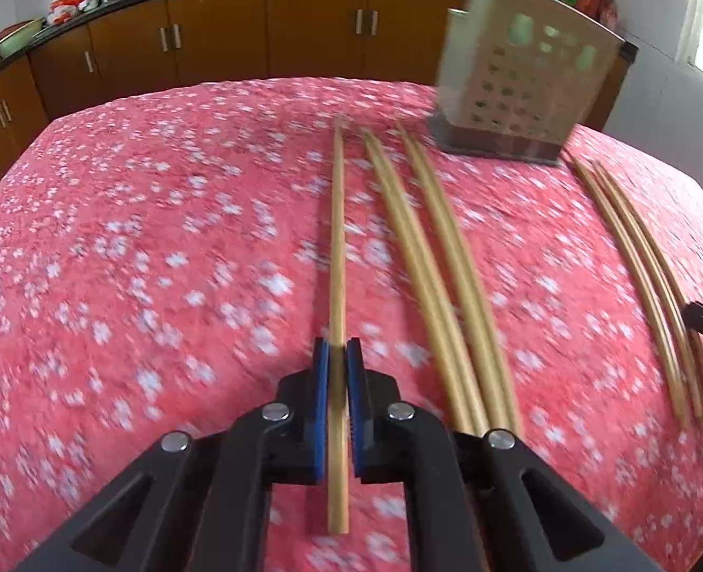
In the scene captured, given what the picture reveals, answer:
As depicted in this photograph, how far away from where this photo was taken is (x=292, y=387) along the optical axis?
0.288 ft

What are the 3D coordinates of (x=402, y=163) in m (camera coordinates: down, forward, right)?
(-0.086, 0.218, 0.036)

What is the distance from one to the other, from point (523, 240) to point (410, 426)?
0.16 m

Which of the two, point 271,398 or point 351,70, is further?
point 351,70

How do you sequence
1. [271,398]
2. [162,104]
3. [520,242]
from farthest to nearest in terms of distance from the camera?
[162,104] > [520,242] > [271,398]

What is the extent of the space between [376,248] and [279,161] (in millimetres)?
96

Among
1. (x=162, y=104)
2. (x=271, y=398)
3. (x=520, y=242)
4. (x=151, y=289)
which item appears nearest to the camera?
(x=271, y=398)

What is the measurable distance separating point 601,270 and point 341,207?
0.18 m

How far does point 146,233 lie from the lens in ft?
0.53

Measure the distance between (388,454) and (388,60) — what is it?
4.671 ft

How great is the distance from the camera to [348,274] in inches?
6.21

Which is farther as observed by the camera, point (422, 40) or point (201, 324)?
point (422, 40)

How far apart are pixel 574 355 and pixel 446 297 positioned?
8.0 cm

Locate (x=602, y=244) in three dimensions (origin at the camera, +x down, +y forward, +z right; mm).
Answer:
(-28, 195, 193)

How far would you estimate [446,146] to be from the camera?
0.756 feet

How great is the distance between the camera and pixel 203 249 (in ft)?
0.52

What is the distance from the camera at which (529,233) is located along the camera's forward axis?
18.9cm

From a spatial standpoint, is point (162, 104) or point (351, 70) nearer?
point (162, 104)

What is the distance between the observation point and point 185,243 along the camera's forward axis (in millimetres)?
159

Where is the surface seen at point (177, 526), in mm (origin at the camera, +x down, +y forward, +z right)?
(44, 41, -31)

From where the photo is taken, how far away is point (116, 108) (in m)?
0.25

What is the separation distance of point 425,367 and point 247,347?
76 millimetres

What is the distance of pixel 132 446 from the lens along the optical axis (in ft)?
0.32
